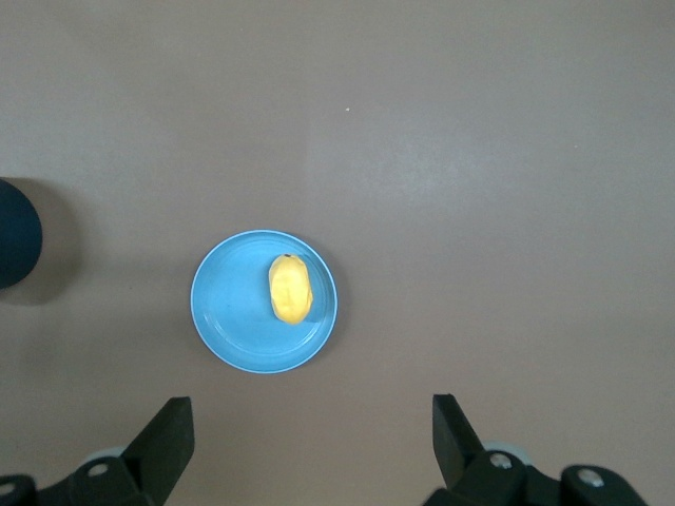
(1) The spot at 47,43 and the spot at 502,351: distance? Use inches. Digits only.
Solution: 29.4
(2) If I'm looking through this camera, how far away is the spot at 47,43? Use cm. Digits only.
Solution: 53.4
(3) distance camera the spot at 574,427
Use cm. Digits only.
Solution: 59.3
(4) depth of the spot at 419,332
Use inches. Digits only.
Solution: 22.7
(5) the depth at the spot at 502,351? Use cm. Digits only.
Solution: 58.0
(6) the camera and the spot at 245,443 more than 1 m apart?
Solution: No
